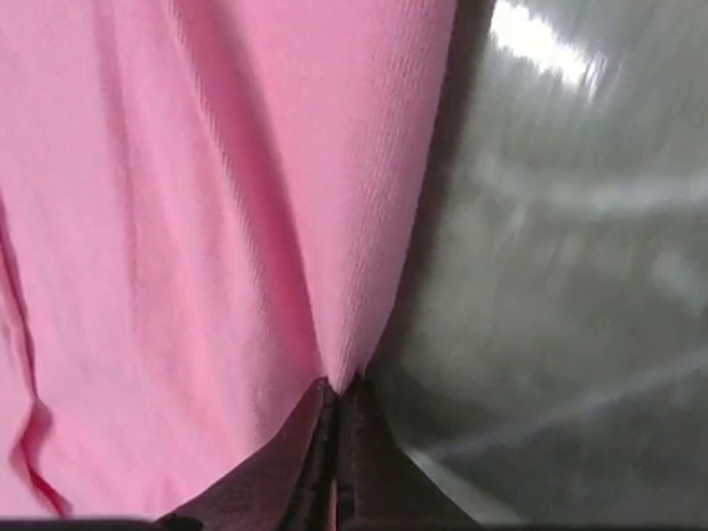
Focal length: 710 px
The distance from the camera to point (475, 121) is 10 cm.
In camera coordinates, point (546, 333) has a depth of 11 cm.
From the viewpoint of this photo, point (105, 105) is 16 cm away.
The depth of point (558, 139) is 10 cm.
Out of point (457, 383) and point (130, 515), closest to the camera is point (457, 383).
